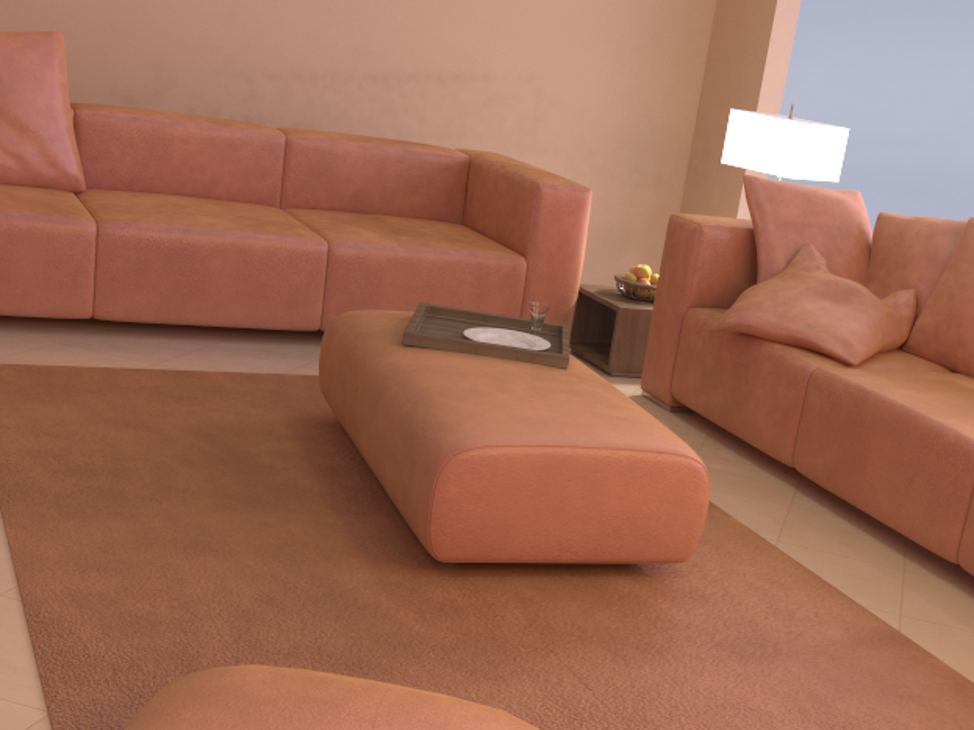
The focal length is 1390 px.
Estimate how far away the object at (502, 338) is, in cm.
378.8
